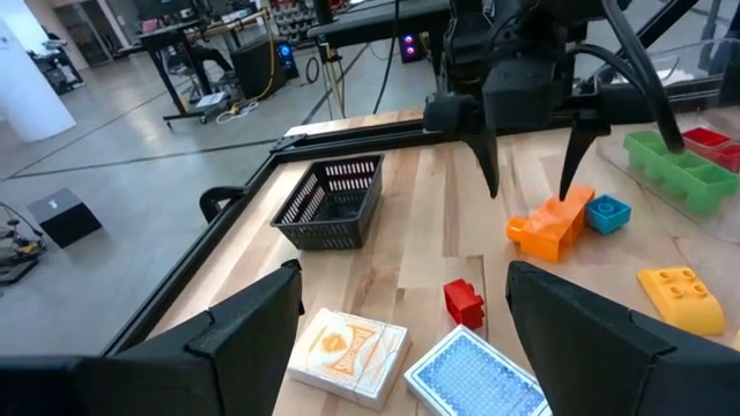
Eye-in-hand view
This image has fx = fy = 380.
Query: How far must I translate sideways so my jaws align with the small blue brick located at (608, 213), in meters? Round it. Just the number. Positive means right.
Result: 0.22
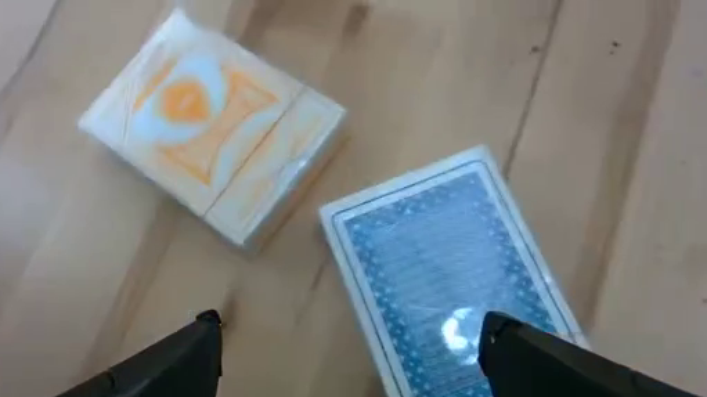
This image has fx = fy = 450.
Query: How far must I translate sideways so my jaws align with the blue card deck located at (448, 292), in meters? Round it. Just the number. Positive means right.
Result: 0.03
